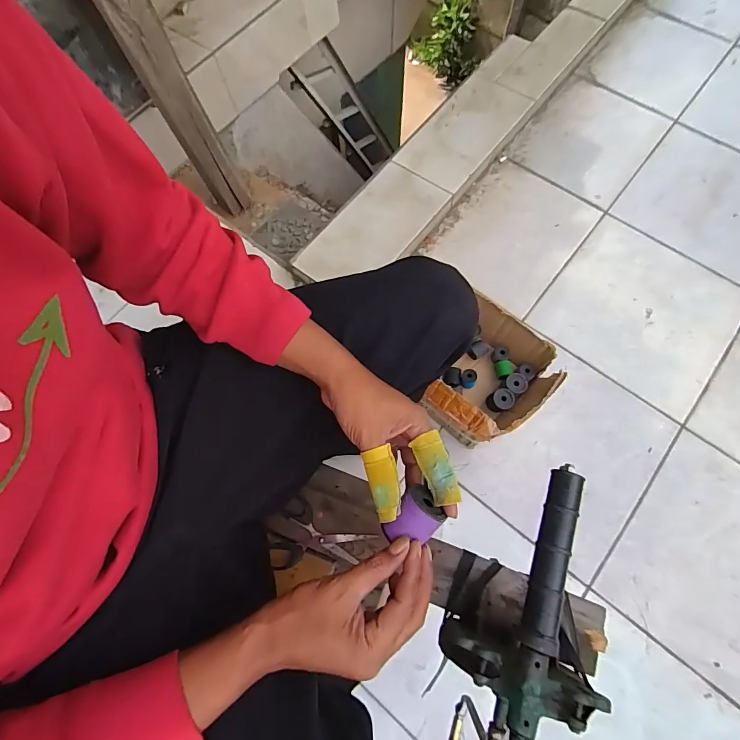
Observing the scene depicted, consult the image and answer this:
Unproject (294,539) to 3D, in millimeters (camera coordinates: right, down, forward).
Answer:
(-97, 216, 505)

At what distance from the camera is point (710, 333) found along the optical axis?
3.006 feet

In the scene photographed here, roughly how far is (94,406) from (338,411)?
19.6cm

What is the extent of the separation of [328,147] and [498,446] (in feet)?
5.67

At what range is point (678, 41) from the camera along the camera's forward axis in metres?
1.25

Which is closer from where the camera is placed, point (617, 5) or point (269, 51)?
point (617, 5)

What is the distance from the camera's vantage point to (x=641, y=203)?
41.35 inches

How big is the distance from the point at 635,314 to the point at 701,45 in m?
1.03

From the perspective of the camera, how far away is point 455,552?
0.47 meters

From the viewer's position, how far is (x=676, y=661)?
72.0 cm

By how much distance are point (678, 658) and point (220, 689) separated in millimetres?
840

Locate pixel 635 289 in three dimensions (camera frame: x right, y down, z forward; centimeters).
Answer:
(64.7, -19.6, 96.3)

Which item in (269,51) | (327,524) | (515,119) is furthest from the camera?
(269,51)

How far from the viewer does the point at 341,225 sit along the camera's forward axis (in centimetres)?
100.1

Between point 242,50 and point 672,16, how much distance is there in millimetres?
1527

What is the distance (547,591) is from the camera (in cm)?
34.9

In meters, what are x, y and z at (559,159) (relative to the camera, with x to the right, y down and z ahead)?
(0.537, -0.597, 1.124)

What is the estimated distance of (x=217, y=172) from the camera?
116.2 cm

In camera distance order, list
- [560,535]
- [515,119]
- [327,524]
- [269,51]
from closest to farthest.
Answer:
[560,535] < [327,524] < [515,119] < [269,51]

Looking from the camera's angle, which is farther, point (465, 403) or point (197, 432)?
point (465, 403)

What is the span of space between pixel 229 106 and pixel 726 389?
1666 mm

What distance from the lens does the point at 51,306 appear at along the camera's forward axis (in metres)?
0.23

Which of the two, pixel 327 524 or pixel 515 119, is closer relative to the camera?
pixel 327 524
